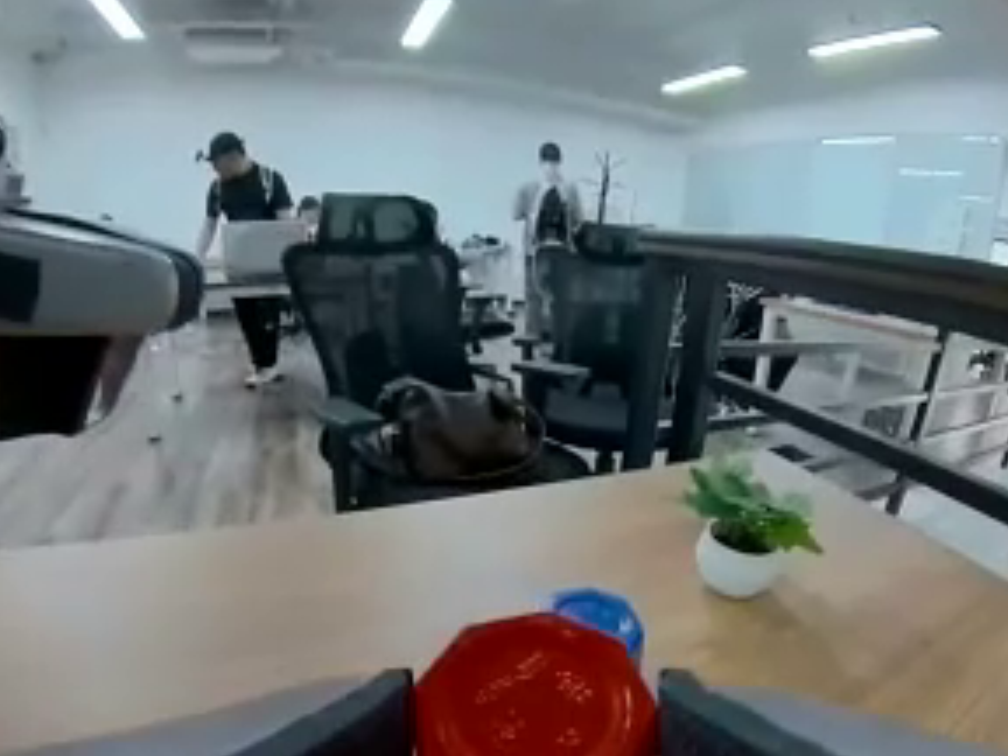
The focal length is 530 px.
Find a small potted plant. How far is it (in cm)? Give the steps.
Pixel: (747, 533)
Edge pixels: (742, 464), (763, 588)
Apparent size = √((763 − 742)² + (588 − 464)²) = 126 px
True size ≈ 8.9 cm
Depth = focal length × true size / apparent size = 530 × 8.9 / 126 = 37.4 cm
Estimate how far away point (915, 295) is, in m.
0.518
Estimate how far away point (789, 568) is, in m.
0.398
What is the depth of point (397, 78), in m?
5.015
